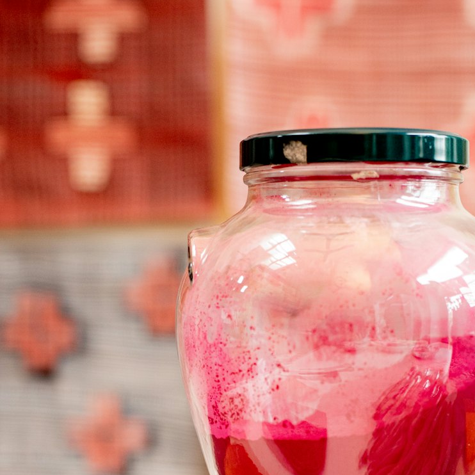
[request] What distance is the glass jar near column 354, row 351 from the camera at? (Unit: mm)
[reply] around 699 mm
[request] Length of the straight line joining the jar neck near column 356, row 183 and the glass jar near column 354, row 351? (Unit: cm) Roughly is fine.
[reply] around 8 cm
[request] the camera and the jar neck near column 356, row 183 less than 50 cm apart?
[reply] nope
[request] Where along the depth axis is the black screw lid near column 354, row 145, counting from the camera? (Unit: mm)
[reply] around 706 mm
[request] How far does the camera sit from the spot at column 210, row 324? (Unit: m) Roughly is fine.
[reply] around 0.73 m
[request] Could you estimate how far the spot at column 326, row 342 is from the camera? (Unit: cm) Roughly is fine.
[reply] around 70 cm
